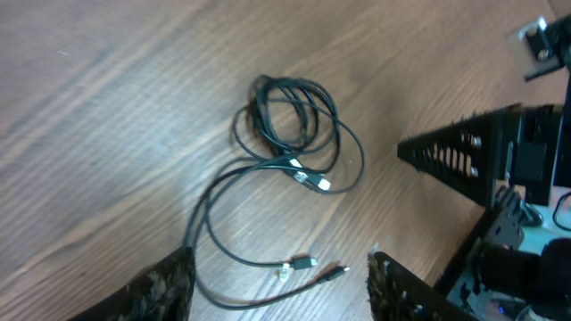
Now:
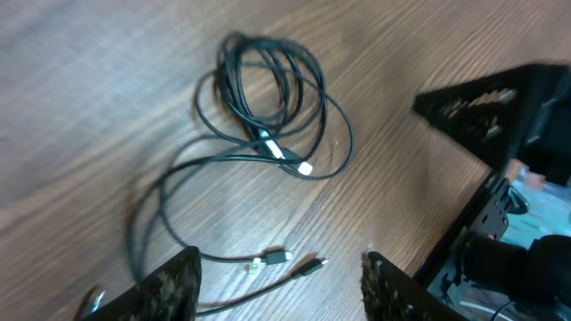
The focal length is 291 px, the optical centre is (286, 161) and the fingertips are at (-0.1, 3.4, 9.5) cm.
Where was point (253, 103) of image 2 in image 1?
[279, 130]
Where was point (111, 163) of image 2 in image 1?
[169, 181]
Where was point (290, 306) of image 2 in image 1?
[317, 310]
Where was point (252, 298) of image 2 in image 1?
[281, 299]
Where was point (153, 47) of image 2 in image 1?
[199, 90]
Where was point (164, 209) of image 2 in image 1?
[208, 217]
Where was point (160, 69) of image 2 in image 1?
[205, 107]
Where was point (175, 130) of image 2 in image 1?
[216, 154]
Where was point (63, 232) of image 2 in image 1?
[132, 237]
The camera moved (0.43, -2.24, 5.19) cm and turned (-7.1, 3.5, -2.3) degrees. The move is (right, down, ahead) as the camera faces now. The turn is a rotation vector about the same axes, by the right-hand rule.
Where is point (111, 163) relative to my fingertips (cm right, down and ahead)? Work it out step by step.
In image 1: (169, 181)
Lens distortion: small
With the camera's turn undone = (169, 181) rotated by (7.1, -3.5, 2.3) degrees = (148, 140)
Disparity in x = 148 - 111 = 37 px
Pixels from centre = 148 - 286 = -138 px
Depth = (focal length * move right - pixels from centre * move ahead) / disparity = (291 * 0.43 - (-138) * 5.19) / 37 = (125.13 - (-716.22)) / 37 = 841.35 / 37 = 22.7 cm
Right of the camera = (x - centre x) * depth / focal length = (111 - 286) * 22.7 / 291 = -13.7 cm
Down from the camera = (y - centre y) * depth / focal length = (163 - 161) * 22.7 / 291 = 0.2 cm
Offset = (right, down, depth) - fingertips = (-13.7, 0.2, 22.7) - (-0.1, 3.4, 9.5) = (-13.6, -3.2, 13.2) cm
Would the fingertips close on that exact spot? no
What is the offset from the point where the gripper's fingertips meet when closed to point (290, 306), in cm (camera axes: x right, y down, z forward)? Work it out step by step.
In image 1: (317, 310)
Lens distortion: small
With the camera's turn undone = (317, 310) rotated by (7.1, -3.5, 2.3) degrees = (293, 267)
Disparity in y = 267 - 306 = -39 px
Pixels from centre = 267 - 161 = 106 px
Depth = (focal length * move down - pixels from centre * move ahead) / disparity = (291 * (-2.24) - 106 * 5.19) / (-39) = (-651.84 - 550.14) / (-39) = -1201.98 / (-39) = 30.8 cm
Right of the camera ≈ 0.4 cm
Down from the camera ≈ 15.5 cm
Offset = (right, down, depth) - fingertips = (0.4, 15.5, 30.8) - (-0.1, 3.4, 9.5) = (0.5, 12.1, 21.3) cm
Would the fingertips close on that exact spot? no
